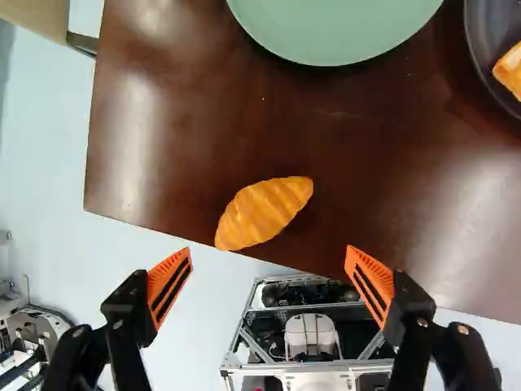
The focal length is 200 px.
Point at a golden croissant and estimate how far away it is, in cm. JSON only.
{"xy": [263, 207], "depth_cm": 21.7}
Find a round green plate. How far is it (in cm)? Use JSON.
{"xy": [322, 32], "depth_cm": 22.0}
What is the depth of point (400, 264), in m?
0.246
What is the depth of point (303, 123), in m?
0.241
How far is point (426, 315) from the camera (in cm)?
10.7
